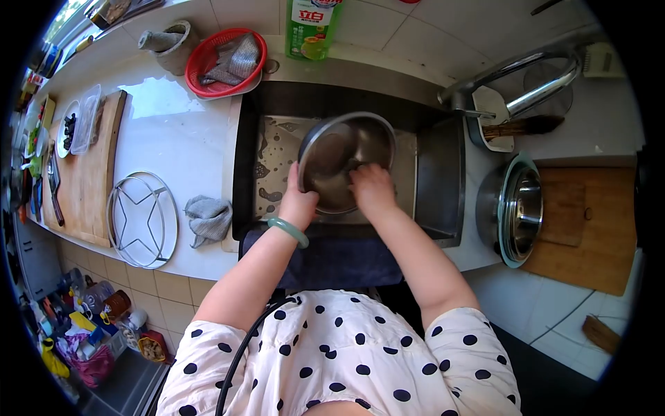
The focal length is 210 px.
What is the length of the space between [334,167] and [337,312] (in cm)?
29.7

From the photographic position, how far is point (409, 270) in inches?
12.56

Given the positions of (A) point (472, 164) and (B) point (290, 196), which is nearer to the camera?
(B) point (290, 196)

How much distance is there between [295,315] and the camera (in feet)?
0.841

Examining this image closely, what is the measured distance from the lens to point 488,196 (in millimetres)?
428

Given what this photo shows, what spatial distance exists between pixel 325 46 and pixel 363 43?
144mm

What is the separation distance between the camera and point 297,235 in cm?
32.2

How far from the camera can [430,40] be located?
1.242 ft

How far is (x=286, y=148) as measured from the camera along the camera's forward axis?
0.618 m

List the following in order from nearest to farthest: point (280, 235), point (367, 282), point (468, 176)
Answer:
point (280, 235) < point (367, 282) < point (468, 176)

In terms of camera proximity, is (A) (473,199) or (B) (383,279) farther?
(A) (473,199)

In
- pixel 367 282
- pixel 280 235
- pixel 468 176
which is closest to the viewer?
pixel 280 235

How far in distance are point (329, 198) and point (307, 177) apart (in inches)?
4.06

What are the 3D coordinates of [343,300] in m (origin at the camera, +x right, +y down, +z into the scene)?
(0.028, 0.167, 0.325)

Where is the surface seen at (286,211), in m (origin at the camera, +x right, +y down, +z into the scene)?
(-0.062, 0.019, 0.330)

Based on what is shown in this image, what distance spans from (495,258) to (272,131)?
77.4 cm

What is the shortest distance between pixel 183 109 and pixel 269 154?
0.298 metres

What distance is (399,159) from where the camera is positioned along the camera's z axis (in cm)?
63.3

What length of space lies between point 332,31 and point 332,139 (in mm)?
233

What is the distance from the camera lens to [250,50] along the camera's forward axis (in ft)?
1.049

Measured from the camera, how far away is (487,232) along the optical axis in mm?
455

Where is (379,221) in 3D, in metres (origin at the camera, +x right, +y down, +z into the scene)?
(0.091, 0.037, 0.360)

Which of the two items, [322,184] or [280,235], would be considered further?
[322,184]
